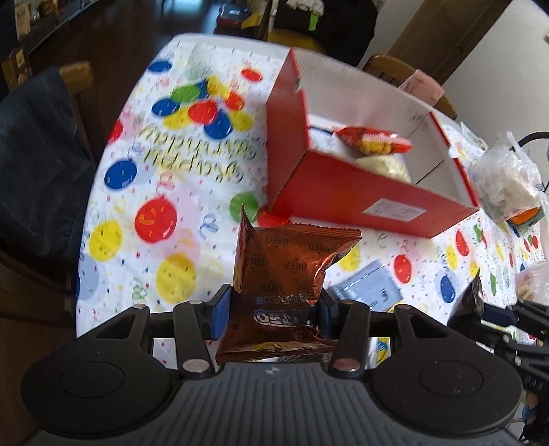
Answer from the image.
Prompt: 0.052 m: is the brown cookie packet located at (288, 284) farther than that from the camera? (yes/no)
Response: yes

